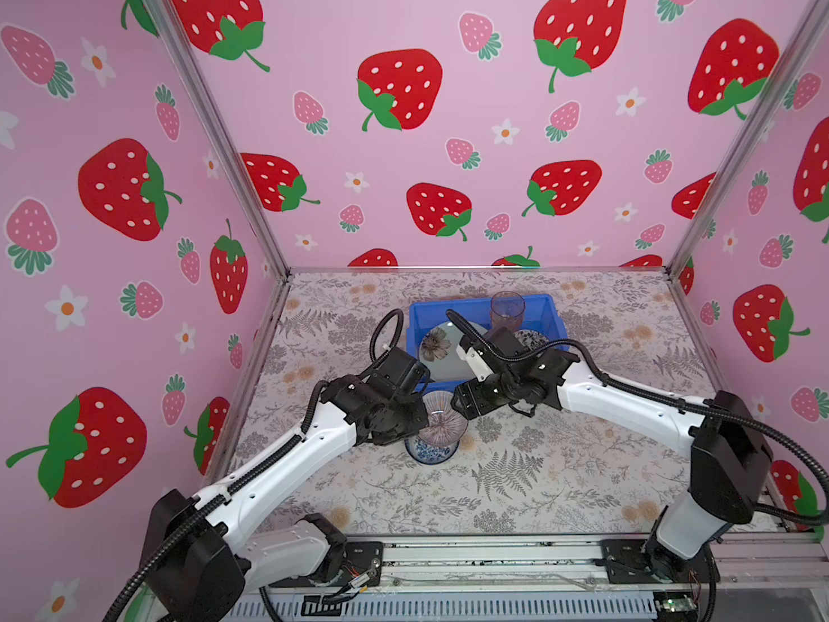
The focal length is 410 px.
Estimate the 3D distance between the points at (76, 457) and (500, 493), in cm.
70.4
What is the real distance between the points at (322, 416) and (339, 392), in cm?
4.2
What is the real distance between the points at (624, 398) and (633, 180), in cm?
74.3
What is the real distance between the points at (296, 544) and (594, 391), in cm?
46.7
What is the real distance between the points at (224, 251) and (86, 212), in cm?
36.1
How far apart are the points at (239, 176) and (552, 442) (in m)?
0.965
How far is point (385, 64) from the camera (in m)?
0.847
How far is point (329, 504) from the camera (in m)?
0.825
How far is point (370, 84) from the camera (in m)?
0.879
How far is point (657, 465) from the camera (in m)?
0.873
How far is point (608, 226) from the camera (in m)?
1.166
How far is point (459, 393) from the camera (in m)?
0.747
